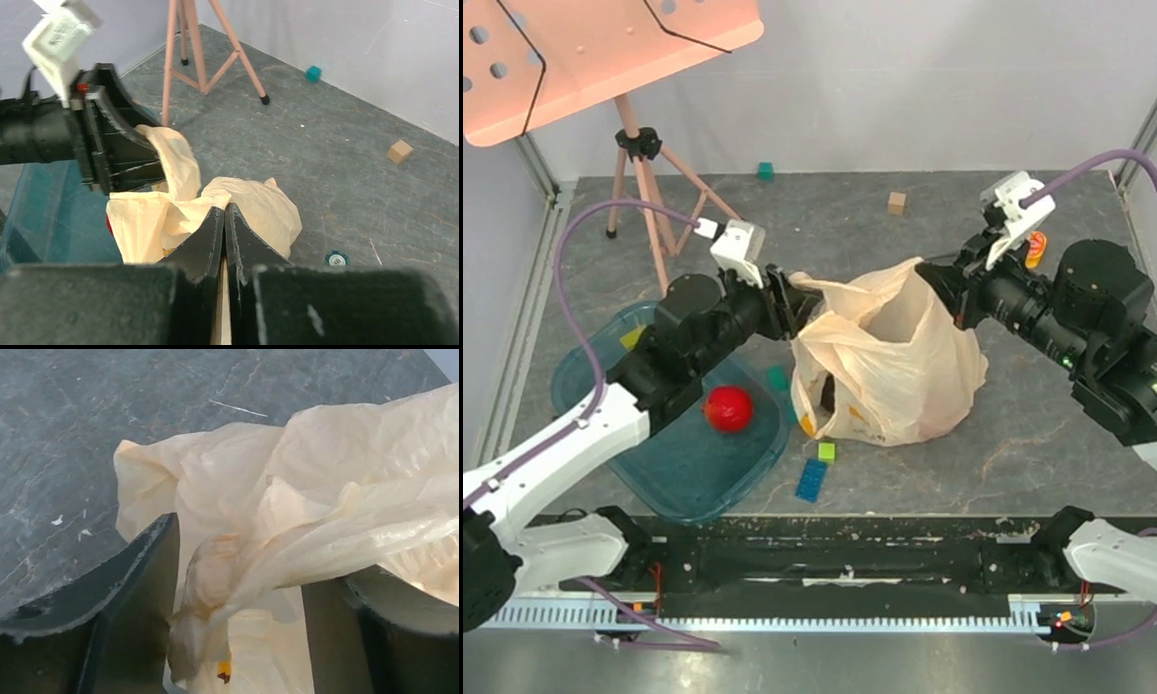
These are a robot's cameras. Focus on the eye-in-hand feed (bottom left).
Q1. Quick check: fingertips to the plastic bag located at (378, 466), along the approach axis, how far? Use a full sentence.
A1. Projected onto the approach axis, the distance from the fingertips to the plastic bag located at (378, 466) comes to 1.1 inches.

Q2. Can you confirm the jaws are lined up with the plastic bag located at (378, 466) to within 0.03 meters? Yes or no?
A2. No

